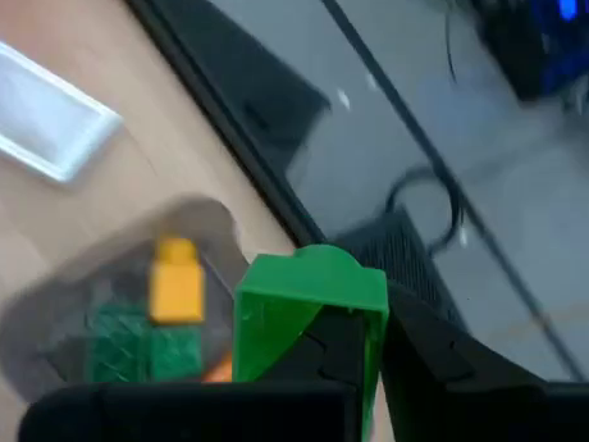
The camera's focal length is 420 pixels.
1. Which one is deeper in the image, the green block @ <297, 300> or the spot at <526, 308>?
The spot at <526, 308>.
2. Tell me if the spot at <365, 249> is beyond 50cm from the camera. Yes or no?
Yes.
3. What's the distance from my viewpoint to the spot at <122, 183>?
32.0cm.
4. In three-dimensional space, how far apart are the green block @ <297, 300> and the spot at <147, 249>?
25.4cm.
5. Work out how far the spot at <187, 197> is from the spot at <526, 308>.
181.6cm.
